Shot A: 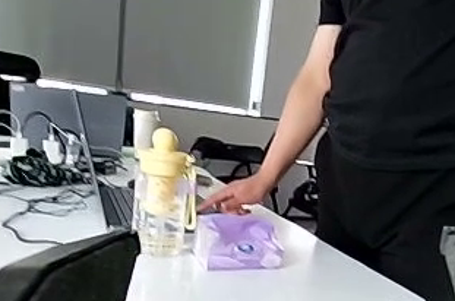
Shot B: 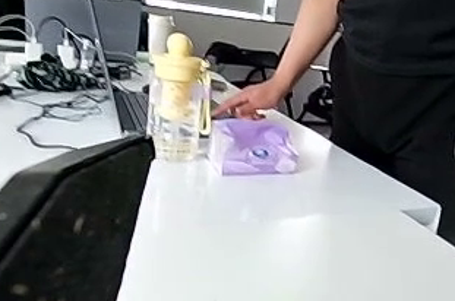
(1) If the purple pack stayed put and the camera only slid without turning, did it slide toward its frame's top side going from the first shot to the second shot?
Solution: no
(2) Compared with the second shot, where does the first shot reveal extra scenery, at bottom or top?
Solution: top
